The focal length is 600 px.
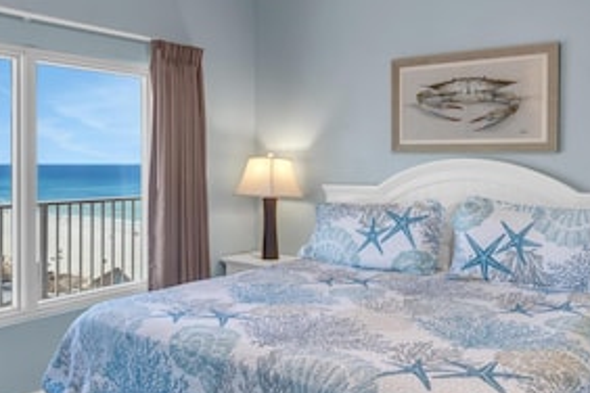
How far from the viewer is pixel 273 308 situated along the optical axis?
2.55 m

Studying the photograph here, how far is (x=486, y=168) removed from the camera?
11.8 ft

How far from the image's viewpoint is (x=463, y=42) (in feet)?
12.1

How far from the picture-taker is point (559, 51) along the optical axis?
334cm

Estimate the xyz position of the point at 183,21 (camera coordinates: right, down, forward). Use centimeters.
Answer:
(-78, -123, 407)

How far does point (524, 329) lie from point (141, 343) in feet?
4.64

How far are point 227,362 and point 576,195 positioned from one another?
2.21 m

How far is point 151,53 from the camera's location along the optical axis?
384 cm

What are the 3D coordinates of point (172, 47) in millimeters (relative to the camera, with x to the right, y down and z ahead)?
(-818, -1014, 3918)

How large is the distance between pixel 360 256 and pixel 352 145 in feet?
3.56

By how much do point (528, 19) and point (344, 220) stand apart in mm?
1587

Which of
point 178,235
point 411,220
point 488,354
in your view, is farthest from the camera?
point 178,235

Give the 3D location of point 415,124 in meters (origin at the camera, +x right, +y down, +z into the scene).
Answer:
(0.78, -0.49, 3.89)

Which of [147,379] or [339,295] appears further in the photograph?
[339,295]

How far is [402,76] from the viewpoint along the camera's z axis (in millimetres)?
3926

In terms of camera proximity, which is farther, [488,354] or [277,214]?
[277,214]

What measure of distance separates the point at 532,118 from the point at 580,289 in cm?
109

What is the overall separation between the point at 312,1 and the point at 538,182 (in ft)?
6.75

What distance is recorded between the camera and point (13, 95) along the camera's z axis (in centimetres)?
325

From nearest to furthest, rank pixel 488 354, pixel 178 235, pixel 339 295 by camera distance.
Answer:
pixel 488 354
pixel 339 295
pixel 178 235

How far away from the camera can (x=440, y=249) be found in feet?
11.1

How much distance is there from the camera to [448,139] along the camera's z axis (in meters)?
3.76

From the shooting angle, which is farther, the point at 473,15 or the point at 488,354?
the point at 473,15
